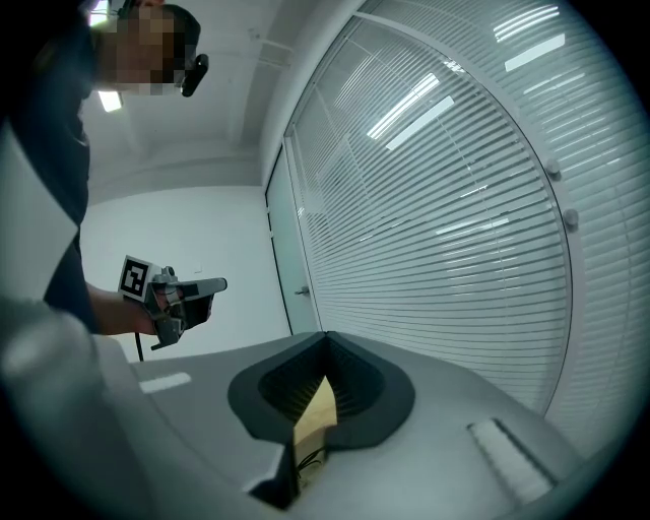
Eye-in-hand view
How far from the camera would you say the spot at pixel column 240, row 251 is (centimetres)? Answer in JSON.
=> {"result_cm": 177.7}
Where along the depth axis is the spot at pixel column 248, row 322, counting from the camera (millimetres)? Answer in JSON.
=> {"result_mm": 1637}
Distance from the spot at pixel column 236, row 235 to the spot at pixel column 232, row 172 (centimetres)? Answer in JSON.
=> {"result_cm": 105.7}
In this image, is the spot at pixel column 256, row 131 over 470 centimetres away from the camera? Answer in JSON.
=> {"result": false}
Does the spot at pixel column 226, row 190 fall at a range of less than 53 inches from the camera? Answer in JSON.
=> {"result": false}
